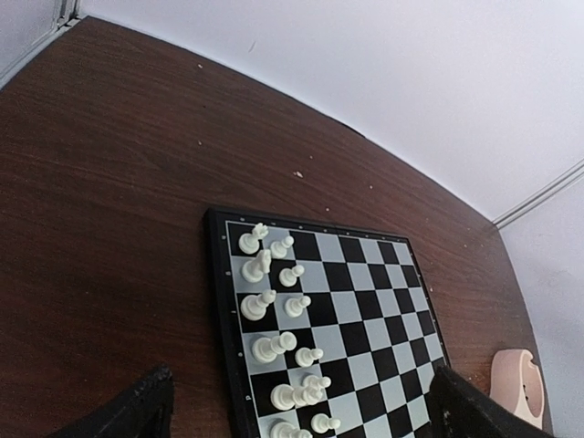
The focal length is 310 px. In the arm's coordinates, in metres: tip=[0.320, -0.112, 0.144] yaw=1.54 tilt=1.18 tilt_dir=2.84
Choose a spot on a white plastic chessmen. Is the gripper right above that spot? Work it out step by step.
White plastic chessmen: pixel (266, 349)
Where the gripper would land: (198, 404)
Error right in the image ≈ 0.037 m
Error up in the image ≈ 0.045 m
Image right, in the arm's axes = (cos(yaw), sin(yaw)) = (cos(1.54), sin(1.54)) = (0.031, 1.000)
Image up, in the arm's axes = (-sin(yaw), cos(yaw)) = (-1.000, 0.031)
Move = error right × image right + error up × image up = 0.037 × (0.031, 1.000) + 0.045 × (-1.000, 0.031) = (-0.044, 0.038) m
New position = tip + move = (0.320, -0.112) + (-0.044, 0.038) = (0.276, -0.074) m
Distance to move = √((-0.044)² + 0.038²) = 0.058 m
Lined up (within 0.02 m)? 0.058 ≥ 0.02, so no
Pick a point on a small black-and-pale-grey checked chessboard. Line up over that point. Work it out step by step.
Small black-and-pale-grey checked chessboard: pixel (370, 318)
Where the gripper would land: (198, 404)
Error right in the image ≈ 0.153 m
Error up in the image ≈ 0.097 m
Image right, in the arm's axes = (cos(yaw), sin(yaw)) = (cos(1.54), sin(1.54)) = (0.031, 1.000)
Image up, in the arm's axes = (-sin(yaw), cos(yaw)) = (-1.000, 0.031)
Move = error right × image right + error up × image up = 0.153 × (0.031, 1.000) + 0.097 × (-1.000, 0.031) = (-0.092, 0.156) m
New position = tip + move = (0.320, -0.112) + (-0.092, 0.156) = (0.228, 0.044) m
Distance to move = √((-0.092)² + 0.156²) = 0.181 m
Lined up to begin with (within 0.02 m)? 0.181 ≥ 0.02, so no
